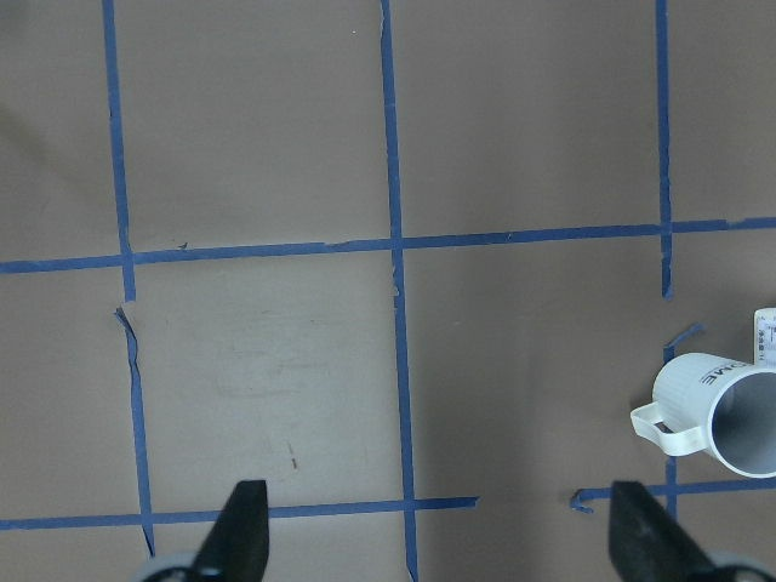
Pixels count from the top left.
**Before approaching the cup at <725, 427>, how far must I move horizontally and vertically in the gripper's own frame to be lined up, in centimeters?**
28.0 right, 9.8 down

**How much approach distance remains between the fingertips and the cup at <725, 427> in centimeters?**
32.8

